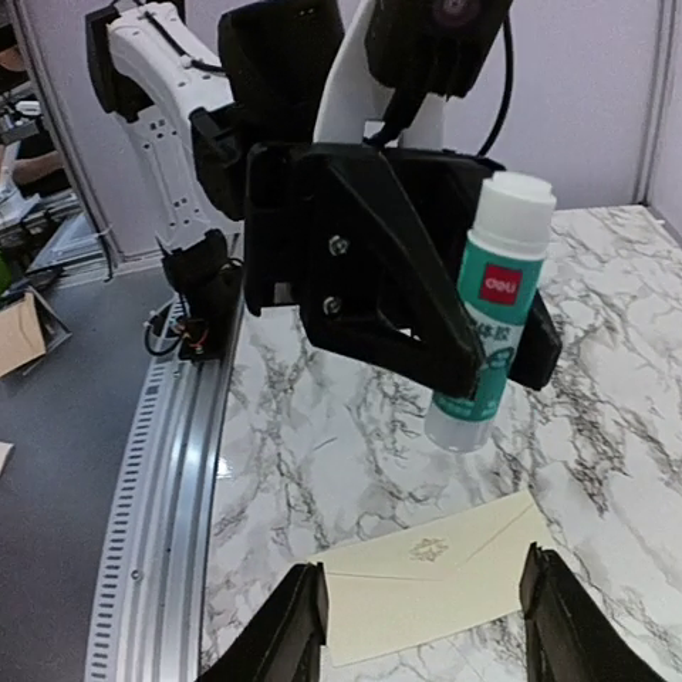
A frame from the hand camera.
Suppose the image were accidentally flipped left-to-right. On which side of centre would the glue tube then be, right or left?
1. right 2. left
2.
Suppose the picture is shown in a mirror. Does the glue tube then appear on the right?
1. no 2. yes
1.
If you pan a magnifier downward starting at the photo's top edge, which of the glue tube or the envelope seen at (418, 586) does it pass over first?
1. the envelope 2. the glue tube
2.
